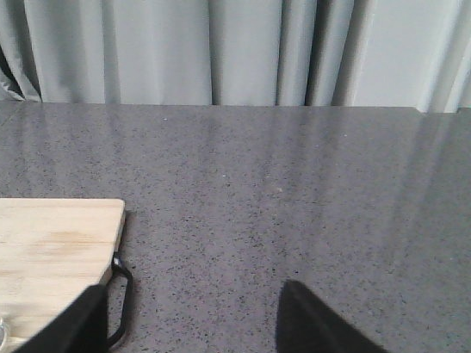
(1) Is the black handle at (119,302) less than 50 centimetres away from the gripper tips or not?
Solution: yes
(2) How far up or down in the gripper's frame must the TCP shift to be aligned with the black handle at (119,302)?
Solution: 13.3 centimetres down
